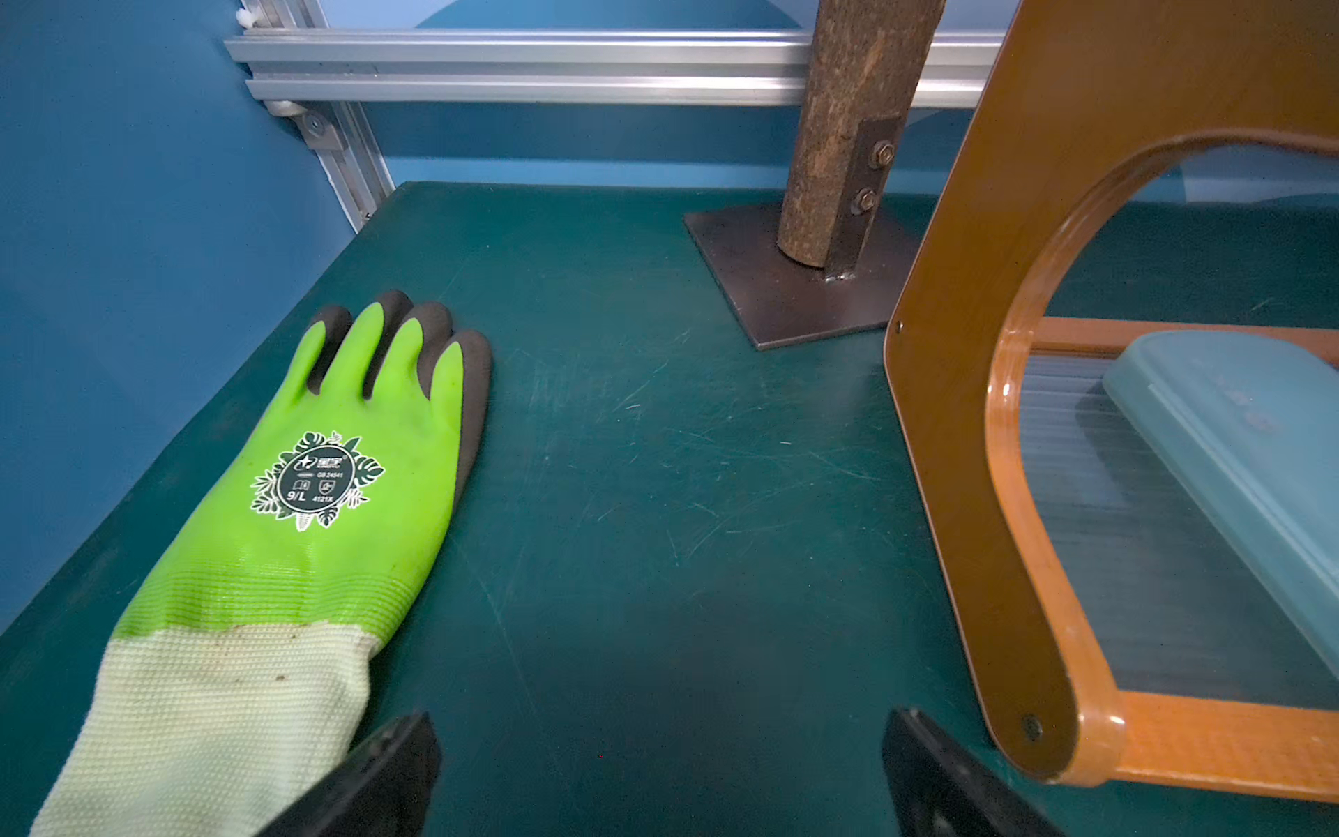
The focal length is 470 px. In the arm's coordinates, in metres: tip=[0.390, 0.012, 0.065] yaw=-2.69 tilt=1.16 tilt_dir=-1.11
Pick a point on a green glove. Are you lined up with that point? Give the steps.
Green glove: at (281, 588)
Spot straight below the gripper: (666, 759)
Gap right in the picture ≈ -0.136 m
Gap up in the picture ≈ 0.047 m
Picture right, in the arm's axes = (cos(yaw), sin(yaw)) = (cos(-2.69), sin(-2.69)) = (-0.900, -0.436)
Picture up, in the arm's axes = (-sin(yaw), cos(yaw)) = (0.436, -0.900)
Move = gap right × picture right + gap up × picture up = -0.136 × (-0.900, -0.436) + 0.047 × (0.436, -0.900) = (0.143, 0.017) m
New position = tip + move = (0.390, 0.012) + (0.143, 0.017) = (0.533, 0.029) m
Distance to move = √(0.143² + 0.017²) = 0.144 m
Lined up (within 0.02 m)? 0.144 ≥ 0.02, so no
